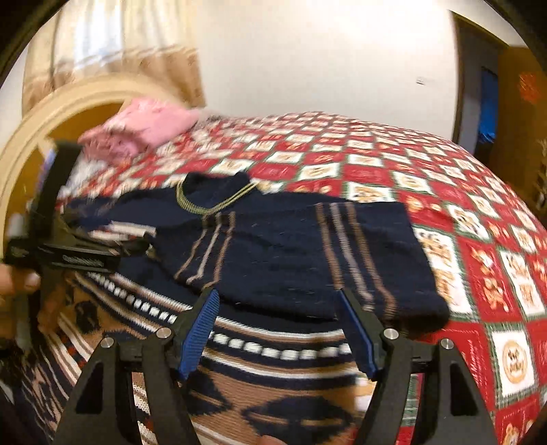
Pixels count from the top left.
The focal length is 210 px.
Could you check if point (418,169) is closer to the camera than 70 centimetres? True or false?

true

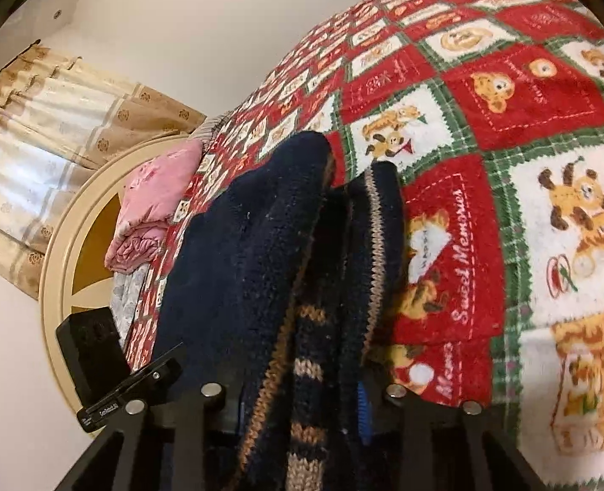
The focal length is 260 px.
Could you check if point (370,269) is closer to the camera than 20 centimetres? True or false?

true

